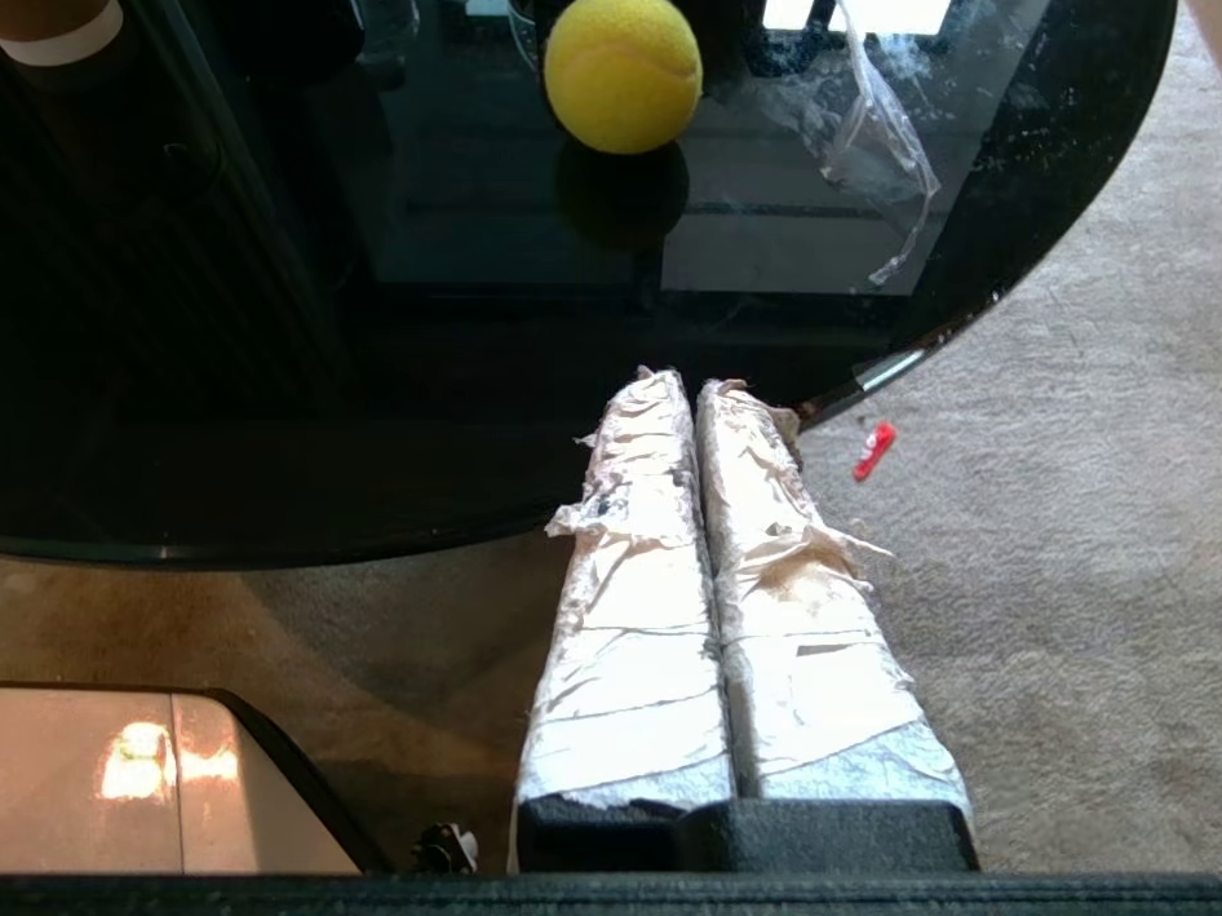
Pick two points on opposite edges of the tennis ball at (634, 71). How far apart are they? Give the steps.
Physical span ≈ 6.5 cm
Opposite edges: (543, 71), (703, 71)
Apparent span = 703 − 543 = 160 px
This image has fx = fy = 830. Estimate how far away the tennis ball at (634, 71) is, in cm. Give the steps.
Depth = focal length × physical span / apparent span = 830 × 6.5 / 160 = 33.7 cm
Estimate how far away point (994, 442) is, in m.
0.791
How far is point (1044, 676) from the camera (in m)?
0.690
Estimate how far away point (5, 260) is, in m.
0.338
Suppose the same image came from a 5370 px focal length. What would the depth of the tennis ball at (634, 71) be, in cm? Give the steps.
Depth = focal length × physical span / apparent span = 5370 × 6.5 / 160 = 218.2 cm
